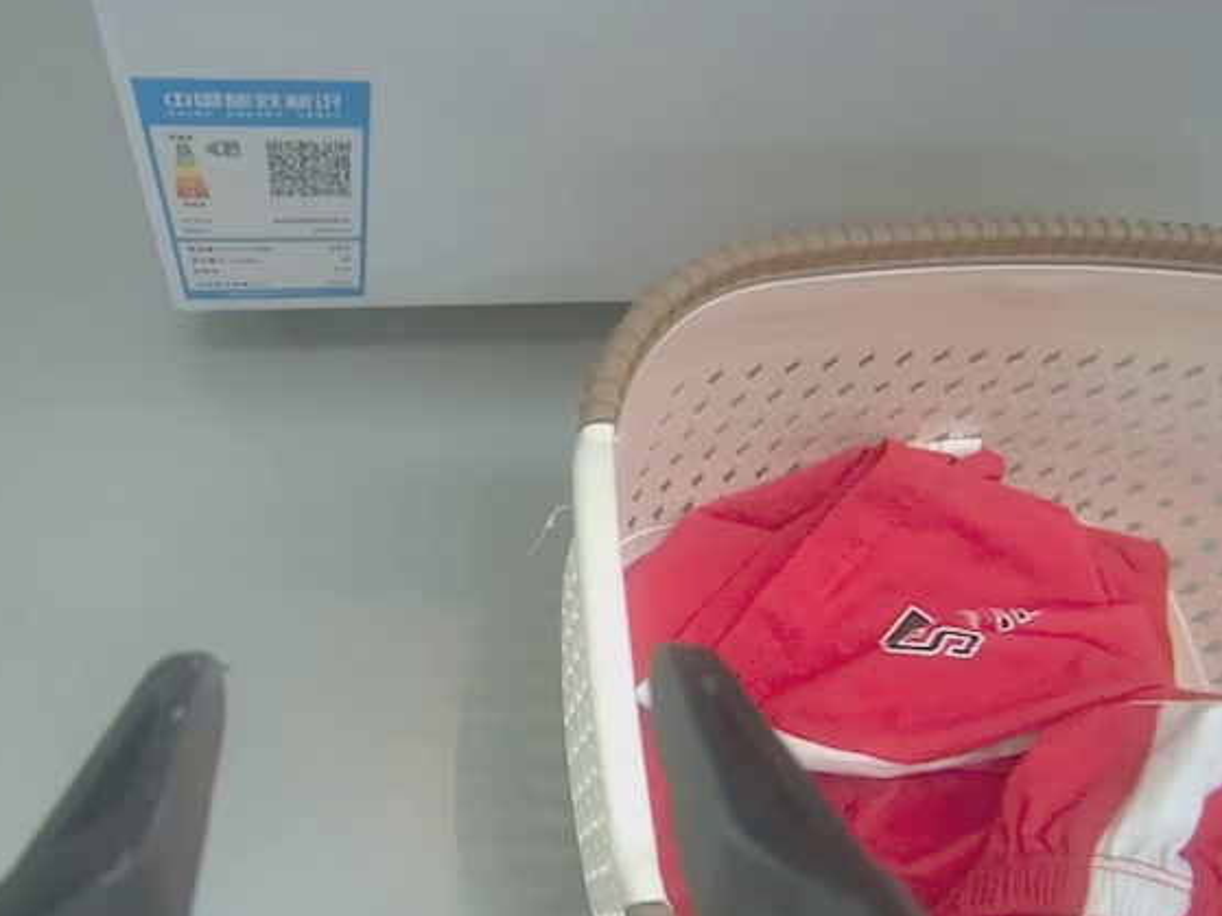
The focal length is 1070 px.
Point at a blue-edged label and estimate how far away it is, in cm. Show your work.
Pixel: (256, 143)
Edge pixels: (158, 189), (366, 189)
Span in pixels = 366 - 158 = 208 px
Real span ~ 6.7 cm
Distance from the camera = focal length * real span / span in pixels = 1070 * 6.7 / 208 = 34.5 cm
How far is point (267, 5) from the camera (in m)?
0.275
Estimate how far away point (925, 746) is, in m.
0.321
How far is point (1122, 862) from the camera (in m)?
0.274
